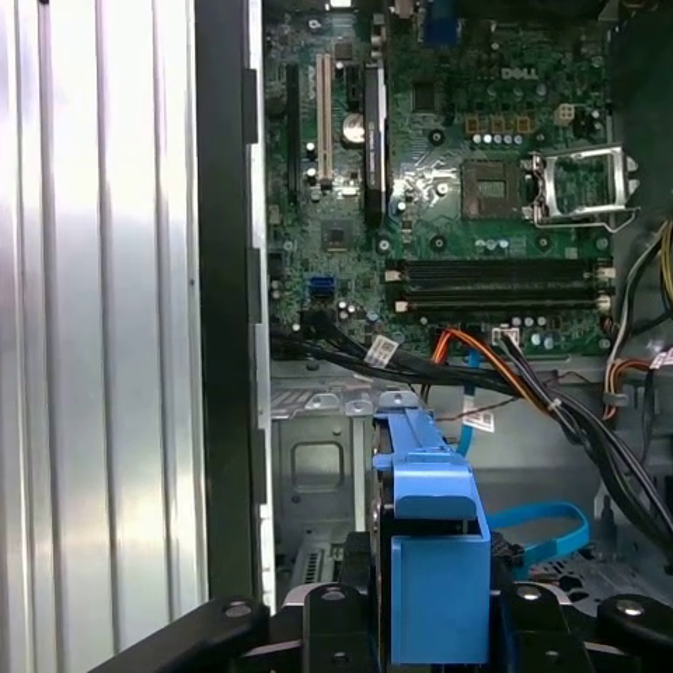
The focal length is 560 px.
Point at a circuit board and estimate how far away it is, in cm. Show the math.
Pixel: (403, 234)
Opposite edges: (435, 338), (441, 29)
Size in pixels = √((441 - 435)² + (338 - 29)²) = 309 px
Physical size ≈ 21.5 cm
Distance = focal length × physical size / size in pixels = 560 × 21.5 / 309 = 39.0 cm
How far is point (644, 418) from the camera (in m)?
0.334
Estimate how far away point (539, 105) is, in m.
0.395
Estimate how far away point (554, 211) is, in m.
0.388
